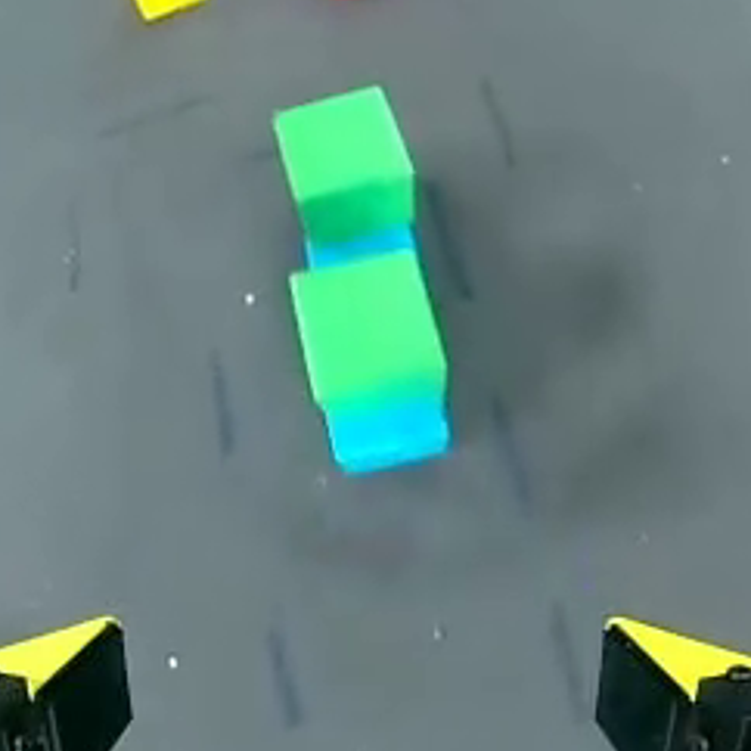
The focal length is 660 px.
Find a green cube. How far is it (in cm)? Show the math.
Pixel: (342, 144)
Edges: (289, 185), (405, 150)
Apparent size = sqrt((405 - 289)^2 + (185 - 150)^2) = 121 px
True size: about 3.0 cm
Depth = focal length * true size / apparent size = 660 * 3.0 / 121 = 16.4 cm
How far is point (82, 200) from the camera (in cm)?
22.6
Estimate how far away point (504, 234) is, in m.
0.214
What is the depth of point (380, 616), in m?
0.187
